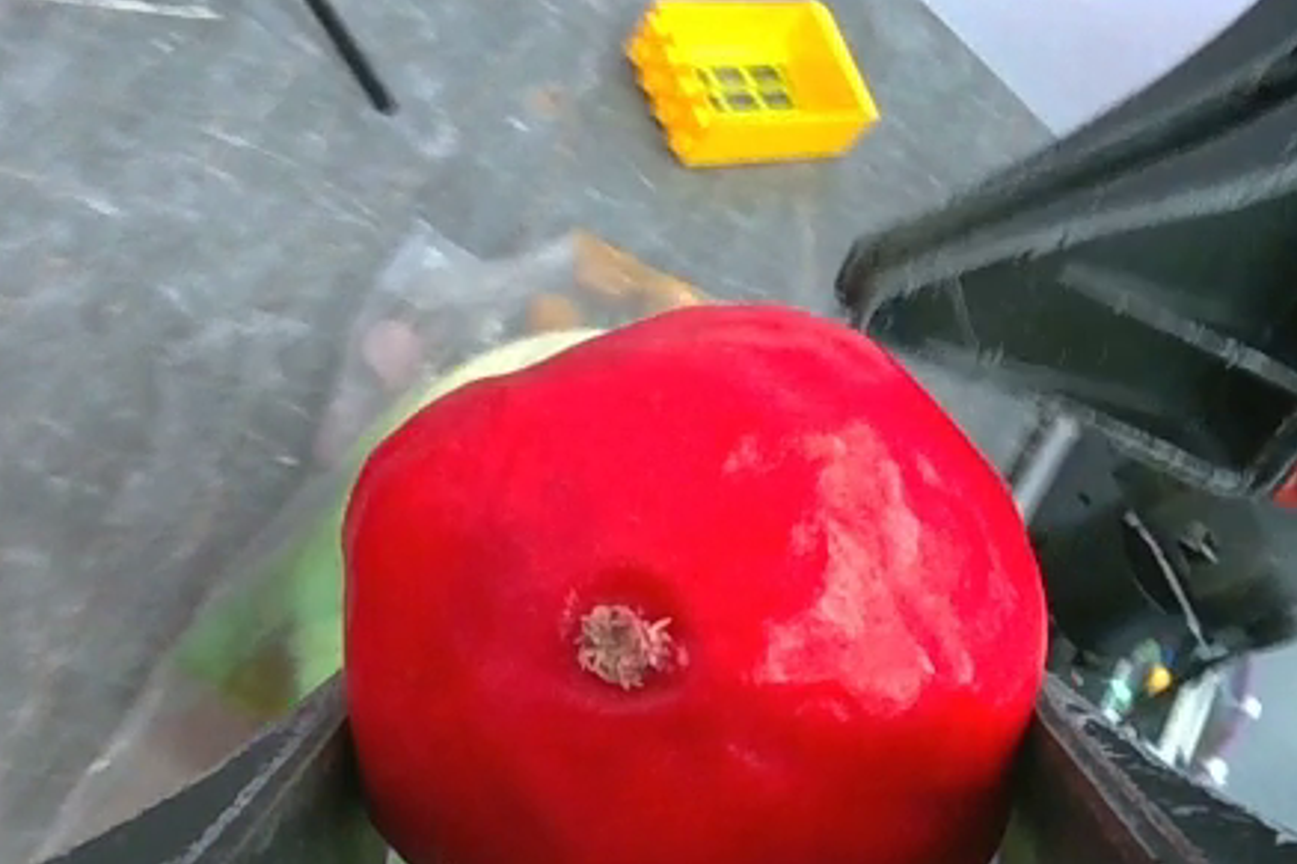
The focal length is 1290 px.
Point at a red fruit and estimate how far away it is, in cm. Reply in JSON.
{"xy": [695, 622], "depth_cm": 10.2}
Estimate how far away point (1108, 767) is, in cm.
10.9
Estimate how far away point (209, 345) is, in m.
0.437
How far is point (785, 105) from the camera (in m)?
0.598
